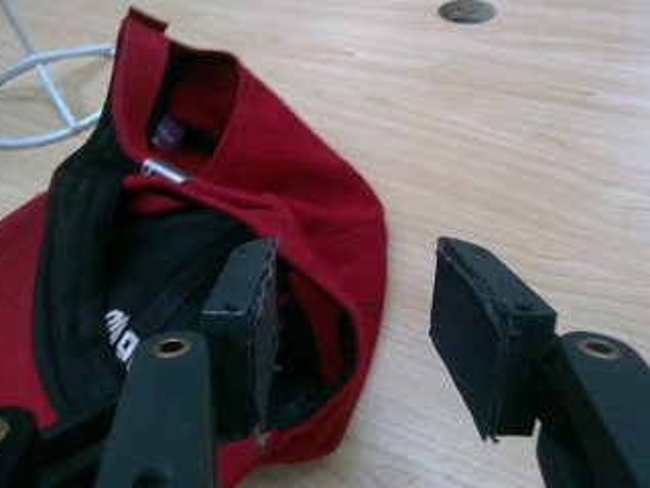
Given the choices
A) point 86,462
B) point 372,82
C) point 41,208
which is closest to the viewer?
point 86,462

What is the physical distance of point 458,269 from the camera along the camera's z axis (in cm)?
9.0

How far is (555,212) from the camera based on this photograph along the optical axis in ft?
0.787

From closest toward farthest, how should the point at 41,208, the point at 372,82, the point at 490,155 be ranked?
the point at 41,208
the point at 490,155
the point at 372,82

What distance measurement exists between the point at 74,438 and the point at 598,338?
0.265ft

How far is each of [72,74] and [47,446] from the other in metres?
0.404

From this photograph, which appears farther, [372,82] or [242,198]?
[372,82]

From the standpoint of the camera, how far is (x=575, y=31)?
0.357 meters

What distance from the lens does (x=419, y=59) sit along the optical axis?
13.68 inches

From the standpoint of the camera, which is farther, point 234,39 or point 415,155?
point 234,39

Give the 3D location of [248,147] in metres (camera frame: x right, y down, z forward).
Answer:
(-0.036, -0.046, 0.208)

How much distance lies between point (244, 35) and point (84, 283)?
0.922ft

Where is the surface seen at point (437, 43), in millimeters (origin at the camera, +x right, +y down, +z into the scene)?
(92, -164, 360)

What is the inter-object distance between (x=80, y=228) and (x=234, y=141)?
85 mm

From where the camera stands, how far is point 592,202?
242 mm

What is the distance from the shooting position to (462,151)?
27.6 centimetres

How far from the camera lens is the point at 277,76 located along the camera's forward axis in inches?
13.68

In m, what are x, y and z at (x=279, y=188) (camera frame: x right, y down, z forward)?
(-0.022, -0.027, 0.216)

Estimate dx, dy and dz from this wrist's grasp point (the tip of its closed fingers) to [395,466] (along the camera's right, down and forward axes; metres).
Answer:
(0.019, 0.078, 0.054)

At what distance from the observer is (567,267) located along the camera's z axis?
0.217m

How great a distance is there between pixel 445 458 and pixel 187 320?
4.63 inches

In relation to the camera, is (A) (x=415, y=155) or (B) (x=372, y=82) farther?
(B) (x=372, y=82)

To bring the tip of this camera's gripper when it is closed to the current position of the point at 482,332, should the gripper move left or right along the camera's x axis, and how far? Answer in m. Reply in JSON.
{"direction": "right", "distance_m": 0.021}

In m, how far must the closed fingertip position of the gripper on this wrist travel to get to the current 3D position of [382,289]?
0.099

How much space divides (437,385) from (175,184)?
0.136 metres

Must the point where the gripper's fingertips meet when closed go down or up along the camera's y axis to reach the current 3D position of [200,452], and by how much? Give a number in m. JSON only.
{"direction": "down", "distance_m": 0.018}

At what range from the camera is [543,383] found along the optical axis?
0.071 meters
